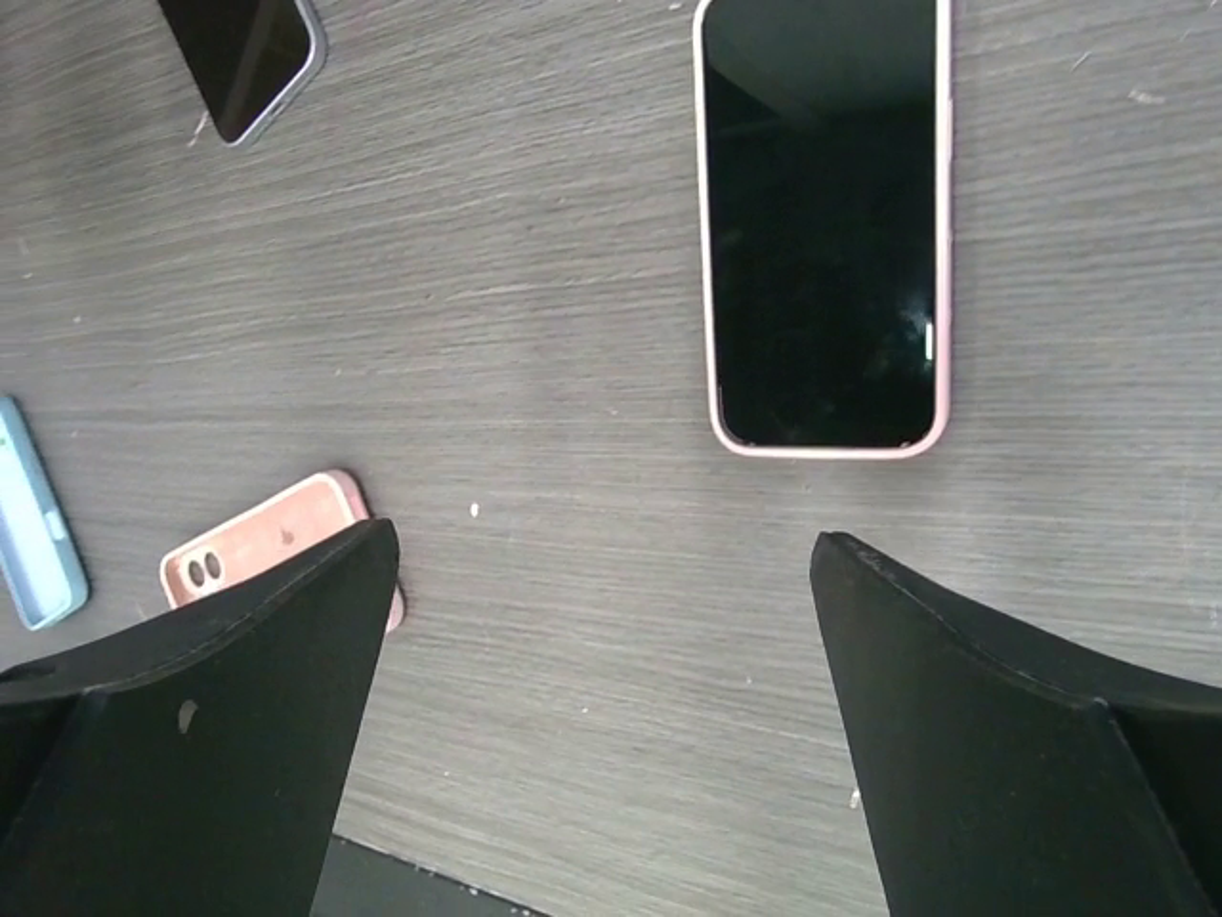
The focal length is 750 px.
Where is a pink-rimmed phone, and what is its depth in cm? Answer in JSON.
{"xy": [823, 220], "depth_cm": 22.8}
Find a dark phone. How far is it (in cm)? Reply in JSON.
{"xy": [241, 56], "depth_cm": 33.9}
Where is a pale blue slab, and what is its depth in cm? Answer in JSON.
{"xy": [37, 514], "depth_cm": 48.6}
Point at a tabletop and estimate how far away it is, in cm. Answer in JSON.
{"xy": [514, 287], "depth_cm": 29.7}
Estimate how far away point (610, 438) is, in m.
0.29
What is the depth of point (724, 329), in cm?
24.8
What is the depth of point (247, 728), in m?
0.09
